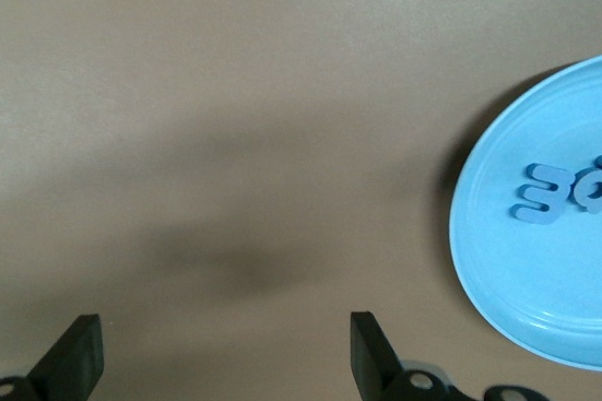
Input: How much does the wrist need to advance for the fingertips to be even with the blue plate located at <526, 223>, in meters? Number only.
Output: 0.107
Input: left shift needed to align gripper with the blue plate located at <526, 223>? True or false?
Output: false
